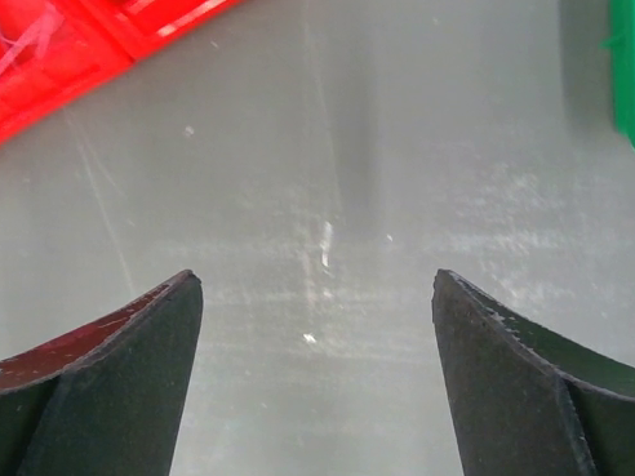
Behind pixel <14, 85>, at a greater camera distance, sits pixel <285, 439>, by 2.2 in.
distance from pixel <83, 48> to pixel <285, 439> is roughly 10.4 in
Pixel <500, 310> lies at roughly 4.3 in from the camera.
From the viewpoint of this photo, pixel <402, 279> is 12.1 in away.
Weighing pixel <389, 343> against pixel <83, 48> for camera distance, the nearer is pixel <83, 48>.
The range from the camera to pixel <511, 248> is 11.5 in.
